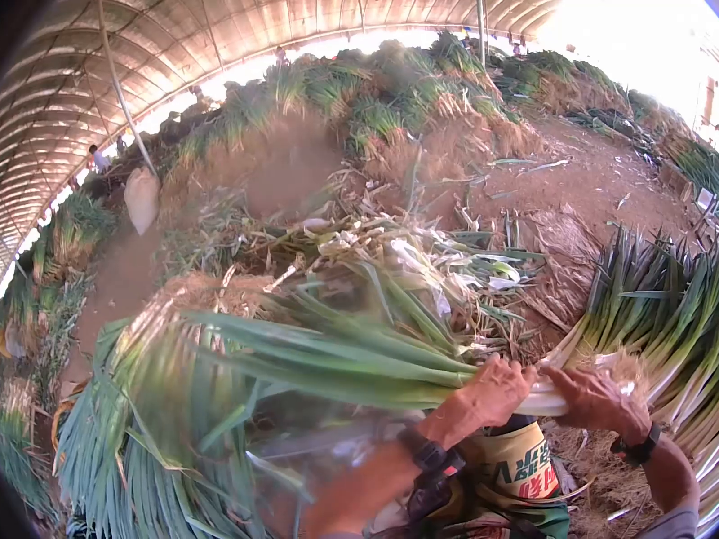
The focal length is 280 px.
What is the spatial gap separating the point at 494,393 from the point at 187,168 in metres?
2.604

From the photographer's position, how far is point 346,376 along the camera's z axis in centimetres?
40.2

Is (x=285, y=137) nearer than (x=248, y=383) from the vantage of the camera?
No

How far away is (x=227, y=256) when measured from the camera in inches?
53.71

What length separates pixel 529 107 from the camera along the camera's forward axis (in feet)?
6.713

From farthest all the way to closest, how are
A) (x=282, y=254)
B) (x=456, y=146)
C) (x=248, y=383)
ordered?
1. (x=456, y=146)
2. (x=282, y=254)
3. (x=248, y=383)

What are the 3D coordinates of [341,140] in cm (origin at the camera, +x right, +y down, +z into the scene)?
(-15.4, -101.0, 200.5)

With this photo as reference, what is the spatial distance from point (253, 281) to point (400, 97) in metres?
1.647

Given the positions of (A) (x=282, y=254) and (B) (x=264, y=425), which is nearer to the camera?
(B) (x=264, y=425)

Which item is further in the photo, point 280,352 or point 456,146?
point 456,146

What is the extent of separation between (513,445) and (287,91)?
2.563m

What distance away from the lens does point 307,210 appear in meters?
1.482

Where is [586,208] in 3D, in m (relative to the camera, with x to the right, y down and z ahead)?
(1.250, -0.356, 1.130)

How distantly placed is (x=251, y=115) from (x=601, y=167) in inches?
109.05

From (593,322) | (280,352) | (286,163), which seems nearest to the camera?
(280,352)

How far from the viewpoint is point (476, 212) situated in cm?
131.5

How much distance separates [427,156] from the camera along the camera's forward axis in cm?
148.7

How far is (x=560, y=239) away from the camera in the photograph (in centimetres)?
105.9

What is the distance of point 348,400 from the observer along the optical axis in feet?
1.345

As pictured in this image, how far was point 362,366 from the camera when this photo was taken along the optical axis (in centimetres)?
39.4

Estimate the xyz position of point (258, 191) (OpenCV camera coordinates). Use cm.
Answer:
(-69.1, -53.3, 175.8)

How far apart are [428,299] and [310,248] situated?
671 mm

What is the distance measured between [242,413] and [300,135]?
6.711 feet
